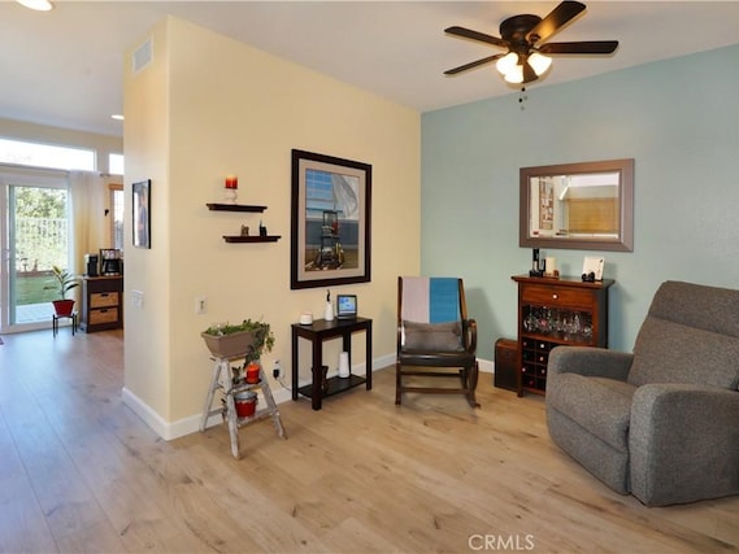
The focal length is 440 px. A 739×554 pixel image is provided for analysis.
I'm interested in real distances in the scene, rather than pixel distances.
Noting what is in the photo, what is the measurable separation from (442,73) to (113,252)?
5.24 metres

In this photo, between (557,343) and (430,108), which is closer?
(557,343)

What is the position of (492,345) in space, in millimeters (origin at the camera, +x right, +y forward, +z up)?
(1249, 4389, -696)

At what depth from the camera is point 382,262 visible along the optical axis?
450 centimetres

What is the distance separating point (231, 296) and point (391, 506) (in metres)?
1.83

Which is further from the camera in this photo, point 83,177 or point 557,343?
point 83,177

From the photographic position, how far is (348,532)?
202 centimetres

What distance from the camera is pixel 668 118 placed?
3.33m

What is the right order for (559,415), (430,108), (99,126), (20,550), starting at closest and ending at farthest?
(20,550) < (559,415) < (430,108) < (99,126)

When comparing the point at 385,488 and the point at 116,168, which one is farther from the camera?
the point at 116,168

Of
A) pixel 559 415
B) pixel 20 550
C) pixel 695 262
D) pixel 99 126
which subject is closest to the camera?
pixel 20 550

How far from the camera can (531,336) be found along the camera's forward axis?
3.69m

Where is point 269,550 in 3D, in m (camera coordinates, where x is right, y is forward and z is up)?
(-0.43, 1.89, -1.19)

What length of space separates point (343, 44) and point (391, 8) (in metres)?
0.61

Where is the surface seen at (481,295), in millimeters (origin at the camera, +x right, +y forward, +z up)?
(1147, 4453, -187)

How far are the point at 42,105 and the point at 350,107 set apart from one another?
3553 millimetres

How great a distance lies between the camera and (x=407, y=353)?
11.5ft

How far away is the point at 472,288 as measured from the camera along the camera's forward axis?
4.52 metres

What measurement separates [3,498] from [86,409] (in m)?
1.18

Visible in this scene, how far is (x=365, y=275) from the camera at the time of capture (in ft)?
14.1

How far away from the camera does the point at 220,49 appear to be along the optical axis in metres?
3.04

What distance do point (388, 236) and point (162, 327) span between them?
2.40 metres

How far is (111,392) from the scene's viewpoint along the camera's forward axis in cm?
374
